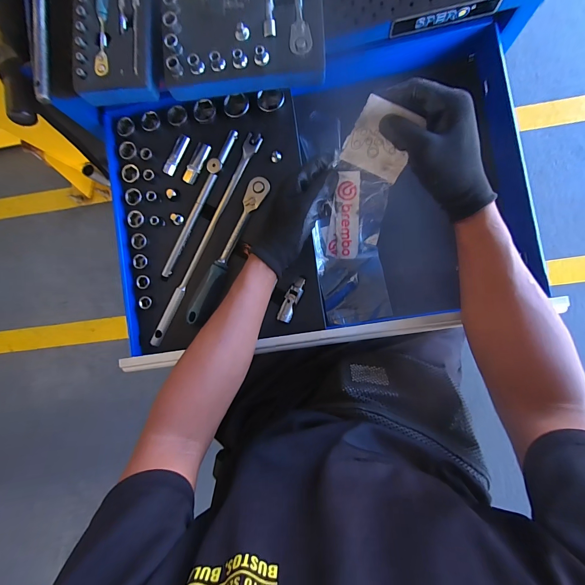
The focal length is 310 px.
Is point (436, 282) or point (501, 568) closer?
point (501, 568)

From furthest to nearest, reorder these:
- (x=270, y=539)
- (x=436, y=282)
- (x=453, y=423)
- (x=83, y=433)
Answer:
(x=83, y=433)
(x=436, y=282)
(x=453, y=423)
(x=270, y=539)

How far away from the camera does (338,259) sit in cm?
48.0

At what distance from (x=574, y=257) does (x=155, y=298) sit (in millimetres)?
1496

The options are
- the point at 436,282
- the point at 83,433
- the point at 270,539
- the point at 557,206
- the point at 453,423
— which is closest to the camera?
the point at 270,539

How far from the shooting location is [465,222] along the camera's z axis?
1.133 feet

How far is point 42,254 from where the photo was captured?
4.954 ft

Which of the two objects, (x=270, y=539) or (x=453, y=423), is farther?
(x=453, y=423)

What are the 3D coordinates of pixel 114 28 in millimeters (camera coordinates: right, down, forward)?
(-219, -325, 377)

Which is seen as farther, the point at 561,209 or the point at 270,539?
the point at 561,209

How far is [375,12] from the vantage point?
37.4cm

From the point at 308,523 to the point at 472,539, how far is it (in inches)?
4.59

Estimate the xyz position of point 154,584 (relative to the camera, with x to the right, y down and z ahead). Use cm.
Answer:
(-9.7, 20.6, 21.5)

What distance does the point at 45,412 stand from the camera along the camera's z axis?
64.95 inches

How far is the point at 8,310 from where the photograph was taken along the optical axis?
1.683 m

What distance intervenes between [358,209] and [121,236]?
0.365 metres

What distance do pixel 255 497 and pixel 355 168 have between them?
38.0cm

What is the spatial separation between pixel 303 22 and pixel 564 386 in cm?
48.0

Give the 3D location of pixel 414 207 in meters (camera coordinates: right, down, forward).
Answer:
(0.175, -0.122, 0.441)

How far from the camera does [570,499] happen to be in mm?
230

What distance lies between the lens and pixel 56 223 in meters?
1.487

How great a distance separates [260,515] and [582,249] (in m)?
1.546

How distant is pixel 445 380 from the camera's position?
1.373ft
